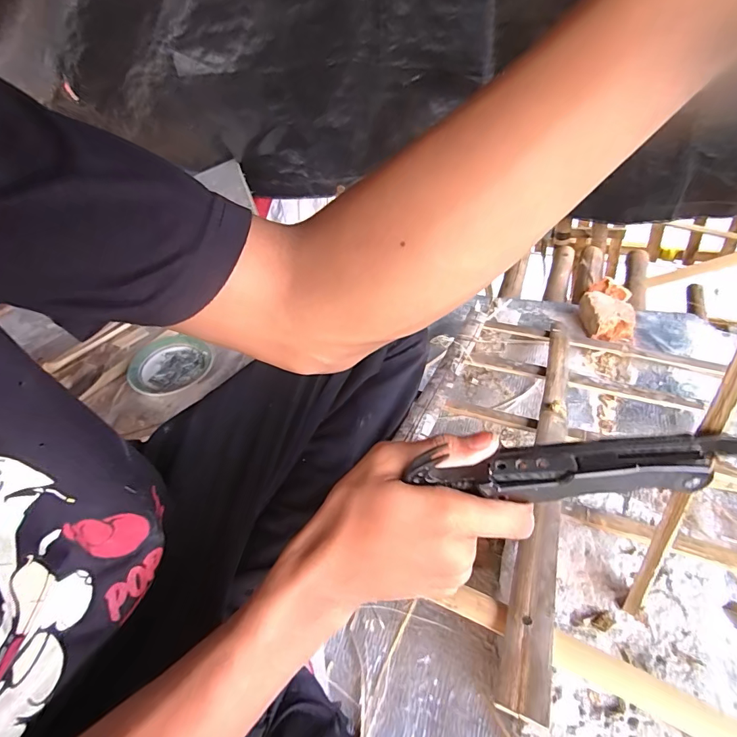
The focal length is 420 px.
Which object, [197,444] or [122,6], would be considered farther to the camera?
[122,6]

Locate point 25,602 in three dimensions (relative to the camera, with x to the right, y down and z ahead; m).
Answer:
(-0.194, 0.133, 0.247)

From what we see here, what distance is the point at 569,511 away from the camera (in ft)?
1.173

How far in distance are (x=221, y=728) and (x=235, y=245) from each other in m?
0.244

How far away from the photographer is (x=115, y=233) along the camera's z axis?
0.175 metres

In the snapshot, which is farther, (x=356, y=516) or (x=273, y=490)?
(x=273, y=490)

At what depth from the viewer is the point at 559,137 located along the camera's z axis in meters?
0.141

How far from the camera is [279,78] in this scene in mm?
975

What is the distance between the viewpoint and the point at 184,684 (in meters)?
0.230

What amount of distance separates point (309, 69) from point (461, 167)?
1035 mm

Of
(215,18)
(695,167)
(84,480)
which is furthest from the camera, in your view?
(215,18)

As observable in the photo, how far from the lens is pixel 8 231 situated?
0.168 m

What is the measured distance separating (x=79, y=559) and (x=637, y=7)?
40.4cm

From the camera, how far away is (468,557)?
22.8cm

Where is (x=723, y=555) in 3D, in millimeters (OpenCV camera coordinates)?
(275, 144, 319)

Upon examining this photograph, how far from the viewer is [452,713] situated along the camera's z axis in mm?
358

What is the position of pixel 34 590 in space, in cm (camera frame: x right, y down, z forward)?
(-19.5, 13.0, 25.4)

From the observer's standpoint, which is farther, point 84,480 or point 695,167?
point 695,167

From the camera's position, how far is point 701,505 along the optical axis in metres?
0.437

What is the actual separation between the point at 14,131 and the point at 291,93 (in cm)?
101.1

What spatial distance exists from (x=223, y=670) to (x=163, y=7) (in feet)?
4.159

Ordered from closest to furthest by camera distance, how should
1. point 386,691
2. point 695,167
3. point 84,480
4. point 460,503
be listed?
point 460,503 < point 84,480 < point 386,691 < point 695,167

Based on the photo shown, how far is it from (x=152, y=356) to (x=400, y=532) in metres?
0.655
